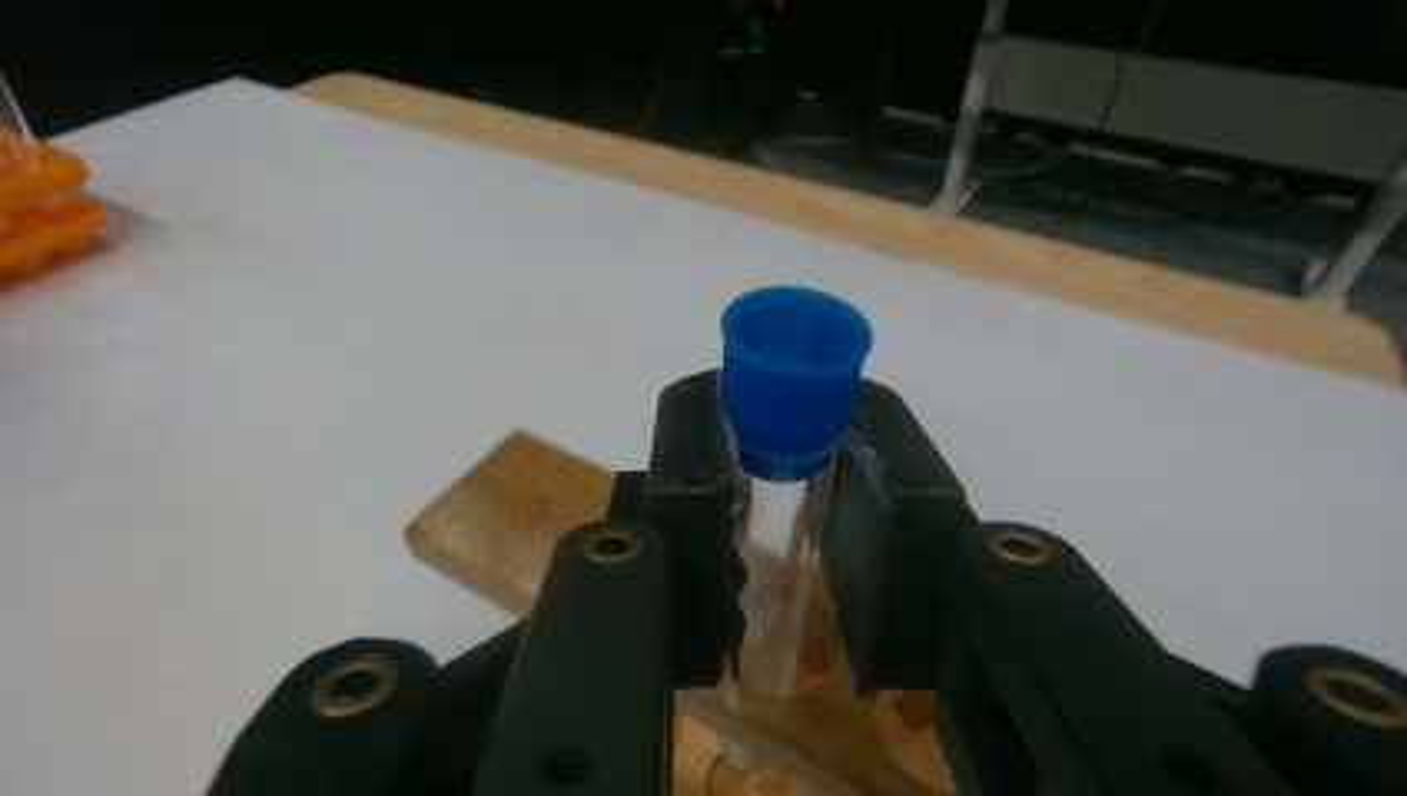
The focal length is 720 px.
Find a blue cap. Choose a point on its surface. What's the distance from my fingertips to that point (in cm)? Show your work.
Where the fingertips would meet: at (759, 438), depth ≈ 11.2 cm
Blue cap: at (794, 376), depth ≈ 6.6 cm
Ahead = object depth - fingertip depth = 6.6 - 11.2 = -4.6 cm
Right of the fingertips ≈ 0.0 cm
Down from the fingertips ≈ -0.8 cm
Distance = √(ahead² + right² + down²) = √((-4.6)² + 0.0² + (-0.8)²) = 4.7 cm
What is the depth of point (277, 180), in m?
0.453
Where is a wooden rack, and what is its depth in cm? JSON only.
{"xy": [499, 512], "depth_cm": 14.7}
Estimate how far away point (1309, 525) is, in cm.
25.1
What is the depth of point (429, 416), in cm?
29.3
